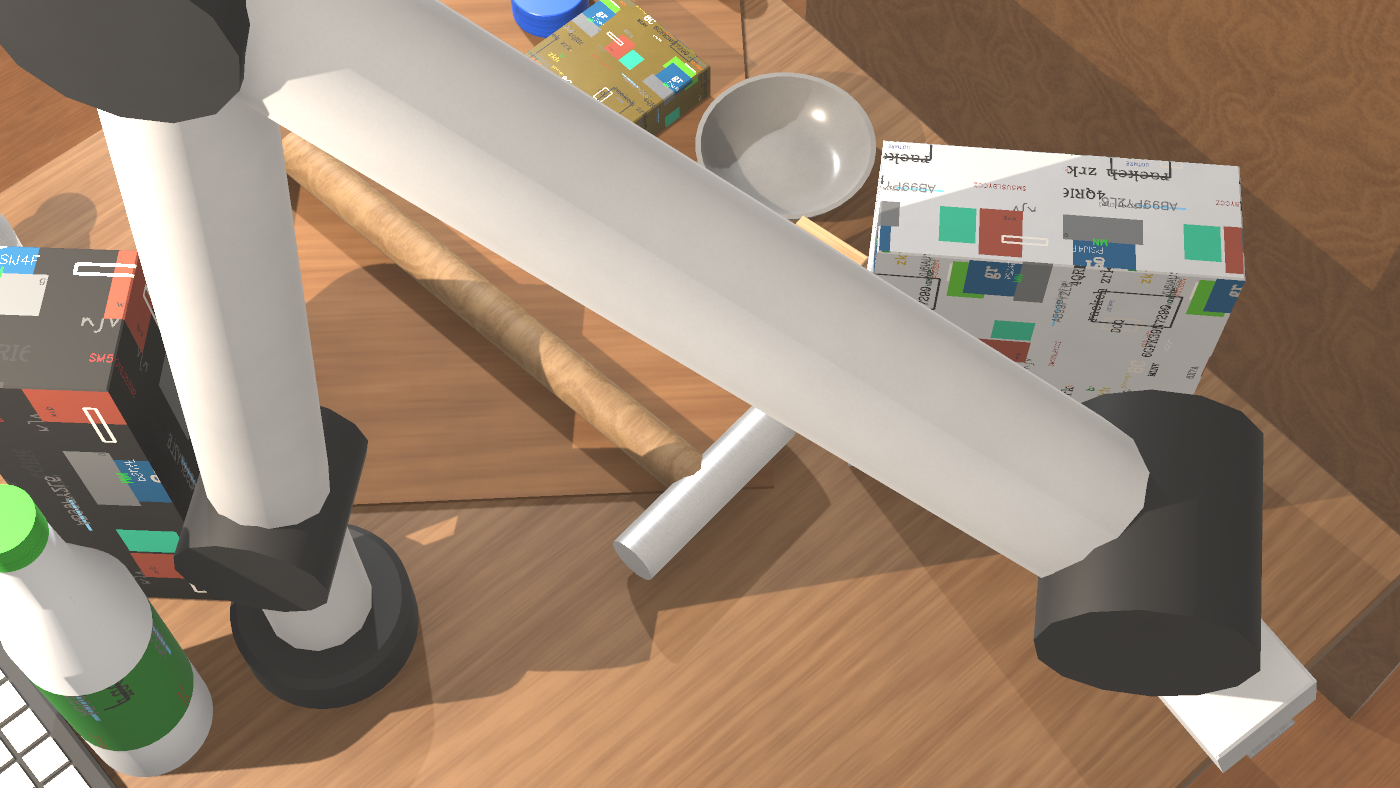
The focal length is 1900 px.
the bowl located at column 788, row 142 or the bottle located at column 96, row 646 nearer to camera The bottle
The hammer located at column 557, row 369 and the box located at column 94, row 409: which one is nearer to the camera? The box
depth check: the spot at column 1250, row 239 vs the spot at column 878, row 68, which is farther The spot at column 878, row 68
